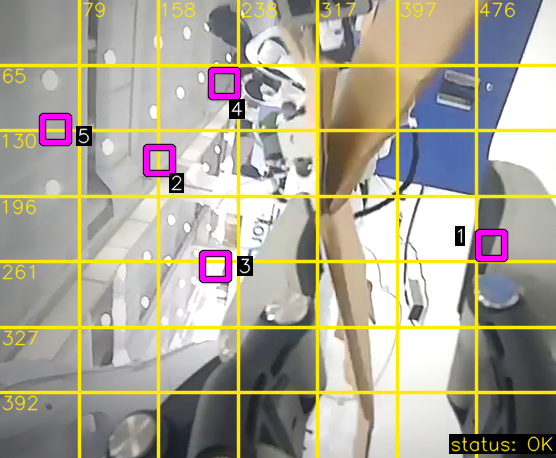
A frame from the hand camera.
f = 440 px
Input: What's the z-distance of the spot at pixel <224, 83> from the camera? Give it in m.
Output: 7.13 m.
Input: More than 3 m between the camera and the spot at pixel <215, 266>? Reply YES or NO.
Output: YES.
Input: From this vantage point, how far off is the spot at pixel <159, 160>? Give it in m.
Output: 6.56 m.
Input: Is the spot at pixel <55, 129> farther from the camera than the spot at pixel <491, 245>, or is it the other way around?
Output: The spot at pixel <55, 129>.
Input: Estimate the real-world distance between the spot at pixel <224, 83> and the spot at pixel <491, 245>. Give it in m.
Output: 7.47 m.
